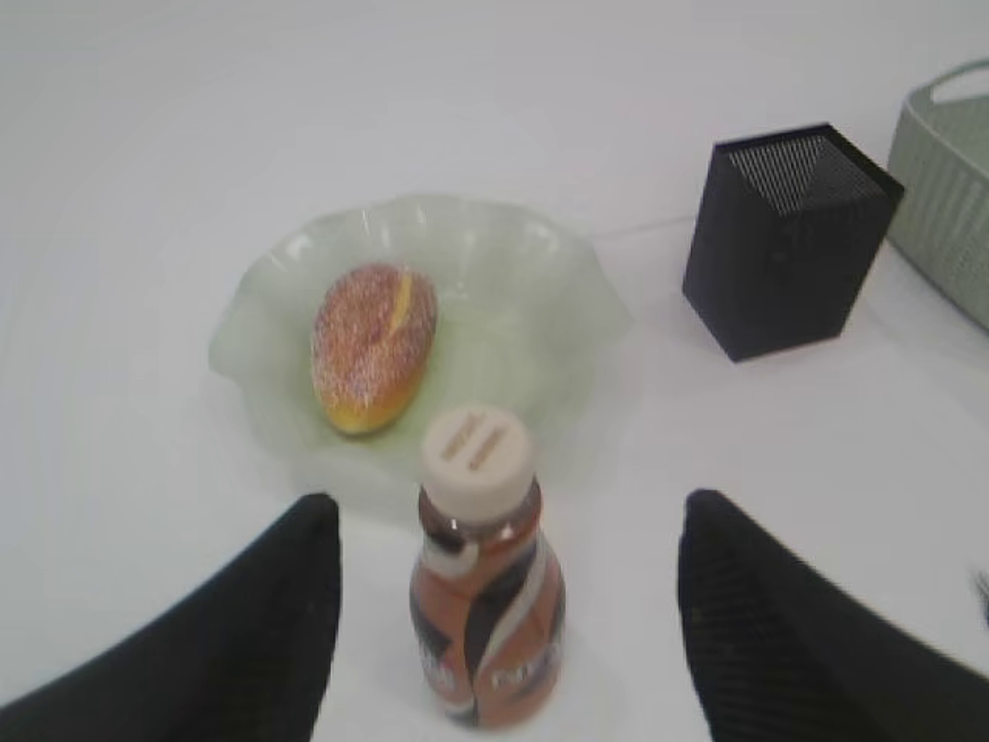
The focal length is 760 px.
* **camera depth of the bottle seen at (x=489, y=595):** 23.6 cm
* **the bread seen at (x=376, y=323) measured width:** 6.2 cm
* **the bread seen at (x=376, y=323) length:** 9.5 cm
